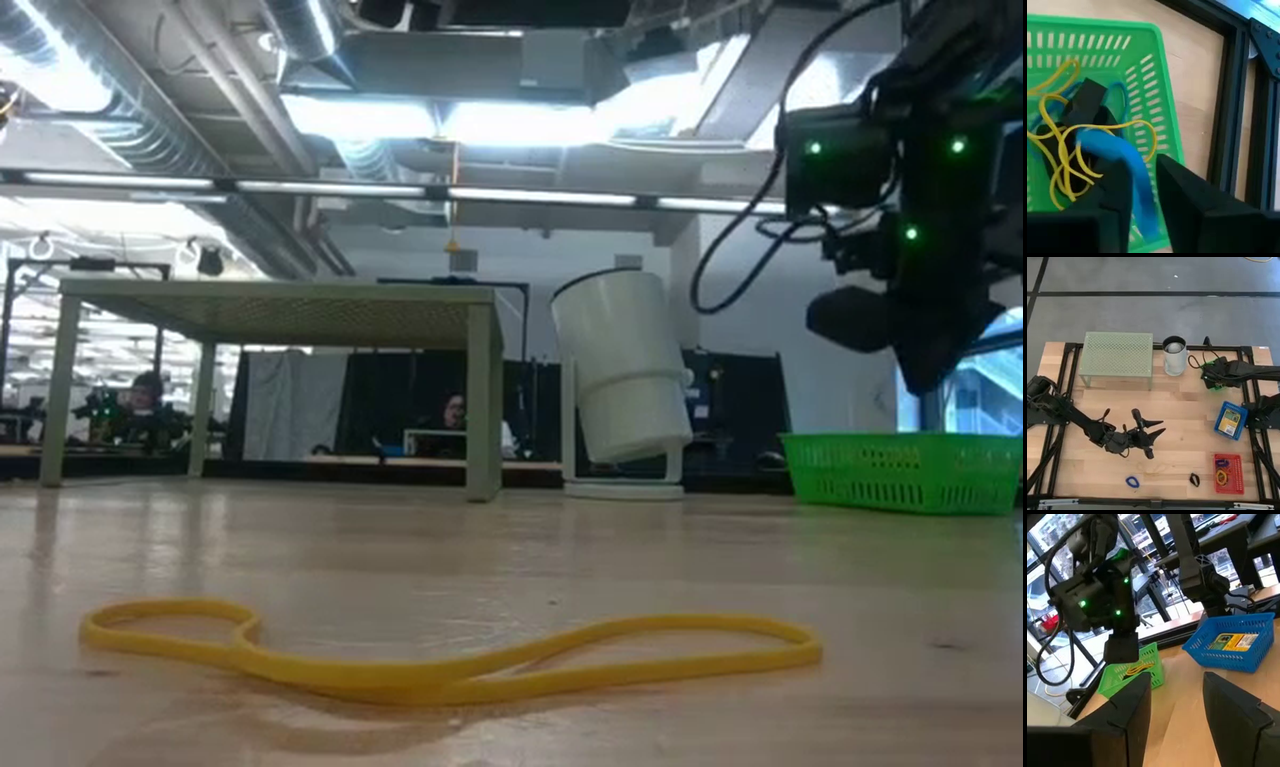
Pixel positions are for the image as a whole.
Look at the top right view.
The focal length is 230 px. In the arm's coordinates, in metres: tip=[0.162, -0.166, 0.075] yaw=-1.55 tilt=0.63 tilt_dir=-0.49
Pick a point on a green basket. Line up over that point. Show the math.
Green basket: pixel (1076, 42)
Going straight down, the gripper lands at: (1101, 165)
Offset right in the picture ≈ -0.029 m
Offset up in the picture ≈ 0.086 m
Picture right, in the arm's axes = (cos(yaw), sin(yaw)) = (cos(-1.55), sin(-1.55)) = (0.021, -1.000)
Picture up, in the arm's axes = (-sin(yaw), cos(yaw)) = (1.000, 0.021)
Move = offset right × picture right + offset up × picture up = -0.029 × (0.021, -1.000) + 0.086 × (1.000, 0.021) = (0.085, 0.031) m
New position = tip + move = (0.162, -0.166) + (0.085, 0.031) = (0.247, -0.135) m
Length of the move = √(0.085² + 0.031²) = 0.090 m
Lined up to begin with (within 0.02 m)? 0.090 ≥ 0.02, so no
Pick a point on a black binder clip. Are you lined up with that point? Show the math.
Black binder clip: pixel (1087, 102)
Going straight down, the gripper lands at: (1101, 165)
Offset right in the picture ≈ -0.018 m
Offset up in the picture ≈ 0.046 m
Picture right, in the arm's axes = (cos(yaw), sin(yaw)) = (cos(-1.55), sin(-1.55)) = (0.021, -1.000)
Picture up, in the arm's axes = (-sin(yaw), cos(yaw)) = (1.000, 0.021)
Move = offset right × picture right + offset up × picture up = -0.018 × (0.021, -1.000) + 0.046 × (1.000, 0.021) = (0.046, 0.019) m
New position = tip + move = (0.162, -0.166) + (0.046, 0.019) = (0.208, -0.147) m
Length of the move = √(0.046² + 0.019²) = 0.050 m
Lined up (within 0.02 m)? 0.050 ≥ 0.02, so no
